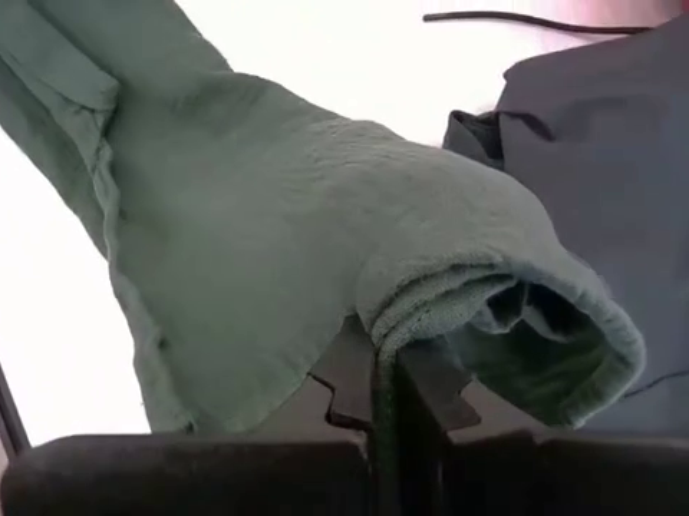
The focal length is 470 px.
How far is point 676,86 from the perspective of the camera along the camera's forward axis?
0.27 m

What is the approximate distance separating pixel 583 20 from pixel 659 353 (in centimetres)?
28.9

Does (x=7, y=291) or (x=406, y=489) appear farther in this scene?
(x=7, y=291)

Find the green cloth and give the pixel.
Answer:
(498, 310)

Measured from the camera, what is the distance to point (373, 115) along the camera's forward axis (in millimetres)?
388

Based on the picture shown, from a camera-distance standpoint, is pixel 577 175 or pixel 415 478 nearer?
pixel 415 478

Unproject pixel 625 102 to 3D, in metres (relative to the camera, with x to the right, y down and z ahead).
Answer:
(0.162, -0.090, 0.275)

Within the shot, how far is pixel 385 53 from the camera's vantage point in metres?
0.39

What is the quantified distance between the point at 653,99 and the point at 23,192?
0.45 m

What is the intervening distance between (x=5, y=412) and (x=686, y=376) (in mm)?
472

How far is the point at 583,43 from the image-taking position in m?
0.40

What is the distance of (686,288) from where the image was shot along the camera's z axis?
0.28 meters

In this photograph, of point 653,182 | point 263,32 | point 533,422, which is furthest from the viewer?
point 263,32

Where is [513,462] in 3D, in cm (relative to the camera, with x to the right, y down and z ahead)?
(1.6, 1.9, 4.4)

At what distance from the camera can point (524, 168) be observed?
11.12 inches

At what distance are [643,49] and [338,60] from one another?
217 millimetres

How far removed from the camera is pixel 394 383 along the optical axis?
0.283 ft

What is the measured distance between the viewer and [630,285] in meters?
0.28
